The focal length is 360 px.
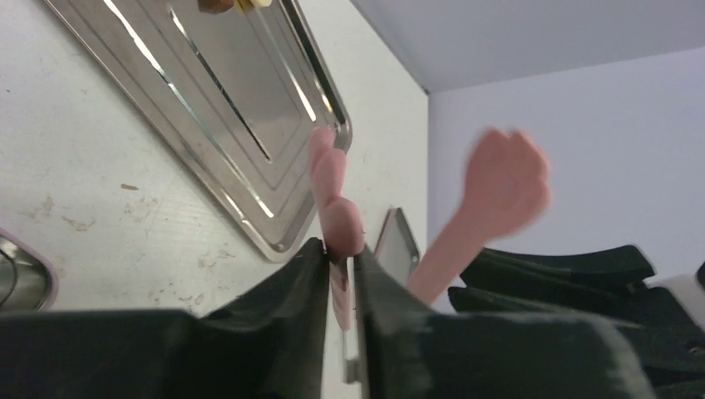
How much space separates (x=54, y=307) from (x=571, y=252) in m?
0.828

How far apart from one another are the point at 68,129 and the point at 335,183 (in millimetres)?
206

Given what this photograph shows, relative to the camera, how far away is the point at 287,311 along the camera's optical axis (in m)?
0.076

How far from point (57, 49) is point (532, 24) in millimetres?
717

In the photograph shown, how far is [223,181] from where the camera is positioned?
33.9cm

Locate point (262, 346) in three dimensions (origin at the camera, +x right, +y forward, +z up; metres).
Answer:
(-0.011, 0.046, -0.018)

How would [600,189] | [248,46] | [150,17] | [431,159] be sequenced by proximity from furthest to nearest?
[431,159]
[600,189]
[248,46]
[150,17]

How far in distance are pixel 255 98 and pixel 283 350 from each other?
358 mm

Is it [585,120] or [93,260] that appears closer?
[93,260]

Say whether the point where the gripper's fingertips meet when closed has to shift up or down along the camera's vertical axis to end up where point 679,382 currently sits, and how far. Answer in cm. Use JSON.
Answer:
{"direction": "down", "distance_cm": 6.7}

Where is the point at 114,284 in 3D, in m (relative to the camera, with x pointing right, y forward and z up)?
(-0.167, 0.252, -0.057)

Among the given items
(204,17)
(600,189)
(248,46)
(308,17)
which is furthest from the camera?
(600,189)

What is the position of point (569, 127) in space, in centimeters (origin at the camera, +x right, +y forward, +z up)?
(48.0, 78.0, 16.7)

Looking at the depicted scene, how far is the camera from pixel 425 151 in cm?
87.7

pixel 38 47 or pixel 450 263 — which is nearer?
pixel 450 263

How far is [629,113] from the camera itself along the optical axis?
729 millimetres

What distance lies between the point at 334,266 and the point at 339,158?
41 millimetres

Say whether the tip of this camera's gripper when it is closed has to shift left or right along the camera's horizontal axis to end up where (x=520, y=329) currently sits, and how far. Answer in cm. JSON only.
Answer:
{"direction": "right", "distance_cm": 2.0}

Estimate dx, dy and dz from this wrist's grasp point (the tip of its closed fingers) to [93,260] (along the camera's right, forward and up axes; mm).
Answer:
(-169, 91, -21)

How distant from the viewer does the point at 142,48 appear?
27.3 cm

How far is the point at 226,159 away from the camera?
34.2cm

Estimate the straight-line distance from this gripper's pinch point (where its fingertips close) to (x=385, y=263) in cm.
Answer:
50.6

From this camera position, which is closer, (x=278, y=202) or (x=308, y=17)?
(x=278, y=202)

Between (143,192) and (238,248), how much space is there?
0.354 ft

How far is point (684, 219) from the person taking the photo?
66.0cm

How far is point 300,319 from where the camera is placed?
76 millimetres

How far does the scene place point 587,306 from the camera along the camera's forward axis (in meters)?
0.223
